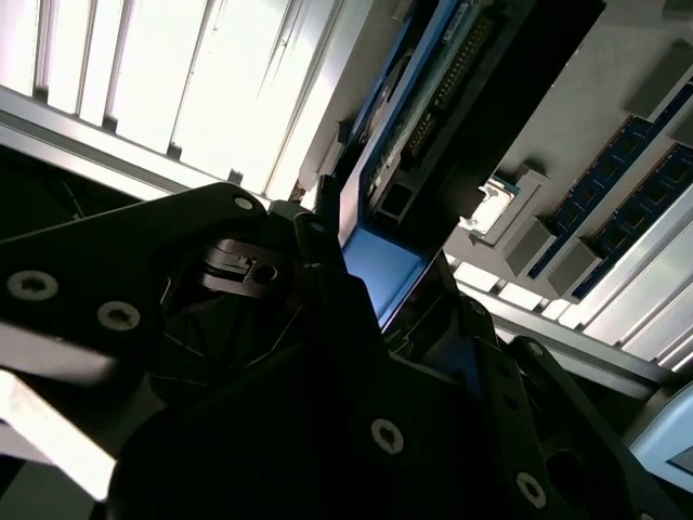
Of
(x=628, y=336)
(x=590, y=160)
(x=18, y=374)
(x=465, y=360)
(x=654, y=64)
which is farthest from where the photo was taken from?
(x=628, y=336)

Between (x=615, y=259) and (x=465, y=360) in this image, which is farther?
(x=615, y=259)

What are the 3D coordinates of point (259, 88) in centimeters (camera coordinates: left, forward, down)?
(4.9, 24.6, -9.8)

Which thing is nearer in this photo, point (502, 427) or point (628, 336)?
point (502, 427)

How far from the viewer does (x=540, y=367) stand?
111 millimetres

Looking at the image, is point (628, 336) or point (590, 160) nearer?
point (590, 160)

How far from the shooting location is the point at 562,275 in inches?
11.22

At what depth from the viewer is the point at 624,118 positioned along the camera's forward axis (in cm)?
24.5

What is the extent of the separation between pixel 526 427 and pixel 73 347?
0.257 ft

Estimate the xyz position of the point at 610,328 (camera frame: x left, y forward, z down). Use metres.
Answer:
(-0.206, 0.330, 0.055)

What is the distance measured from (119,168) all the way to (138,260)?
0.229 meters

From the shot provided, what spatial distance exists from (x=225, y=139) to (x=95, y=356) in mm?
222

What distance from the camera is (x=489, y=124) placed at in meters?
0.101

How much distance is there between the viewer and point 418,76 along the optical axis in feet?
0.406

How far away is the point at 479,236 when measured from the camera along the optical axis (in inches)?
10.80

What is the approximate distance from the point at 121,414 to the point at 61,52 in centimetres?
25.4

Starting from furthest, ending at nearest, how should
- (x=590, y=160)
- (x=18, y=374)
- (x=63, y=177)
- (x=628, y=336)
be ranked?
(x=63, y=177) → (x=628, y=336) → (x=590, y=160) → (x=18, y=374)

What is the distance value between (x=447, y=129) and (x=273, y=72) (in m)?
0.171

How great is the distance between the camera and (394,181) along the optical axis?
0.109m

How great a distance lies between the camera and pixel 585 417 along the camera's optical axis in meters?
0.098

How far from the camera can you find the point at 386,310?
0.414 feet

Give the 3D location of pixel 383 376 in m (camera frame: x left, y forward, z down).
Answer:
(-0.007, 0.075, 0.021)

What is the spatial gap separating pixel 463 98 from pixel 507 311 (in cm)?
25.8
